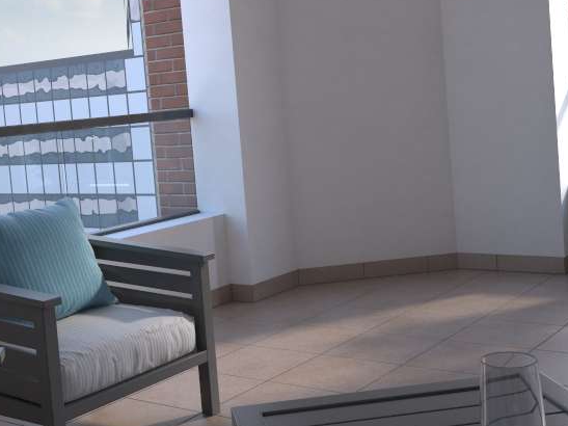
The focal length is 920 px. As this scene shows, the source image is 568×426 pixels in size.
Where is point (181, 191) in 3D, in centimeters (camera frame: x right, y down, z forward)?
(-58, -12, 519)

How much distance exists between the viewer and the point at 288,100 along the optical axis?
212 inches

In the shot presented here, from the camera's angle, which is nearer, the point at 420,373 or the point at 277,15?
the point at 420,373

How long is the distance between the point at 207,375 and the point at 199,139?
210 cm

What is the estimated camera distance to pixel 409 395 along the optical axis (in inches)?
80.9

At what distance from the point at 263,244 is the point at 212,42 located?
46.3 inches

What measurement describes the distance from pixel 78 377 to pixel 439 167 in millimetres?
3246

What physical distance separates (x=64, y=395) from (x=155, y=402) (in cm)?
78

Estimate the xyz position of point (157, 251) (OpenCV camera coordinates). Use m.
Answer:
(-0.47, 0.14, 3.43)

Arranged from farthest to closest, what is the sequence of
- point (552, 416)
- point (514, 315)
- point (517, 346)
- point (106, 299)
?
point (514, 315) > point (517, 346) > point (106, 299) > point (552, 416)

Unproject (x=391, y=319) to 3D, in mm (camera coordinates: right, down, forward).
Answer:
(528, 519, 4601)

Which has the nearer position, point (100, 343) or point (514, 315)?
point (100, 343)

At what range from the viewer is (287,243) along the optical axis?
5.44 m

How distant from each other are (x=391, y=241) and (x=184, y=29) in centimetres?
177

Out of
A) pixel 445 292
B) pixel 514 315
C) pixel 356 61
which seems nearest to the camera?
pixel 514 315

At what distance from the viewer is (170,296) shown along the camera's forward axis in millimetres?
3483

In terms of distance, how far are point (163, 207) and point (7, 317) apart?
200 centimetres

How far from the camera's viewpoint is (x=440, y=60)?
18.1 feet

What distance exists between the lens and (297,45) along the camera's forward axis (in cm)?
537

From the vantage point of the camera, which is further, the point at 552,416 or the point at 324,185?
the point at 324,185

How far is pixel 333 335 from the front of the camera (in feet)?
14.4

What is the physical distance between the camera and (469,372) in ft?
12.1

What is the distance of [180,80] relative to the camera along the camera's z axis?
5247 millimetres
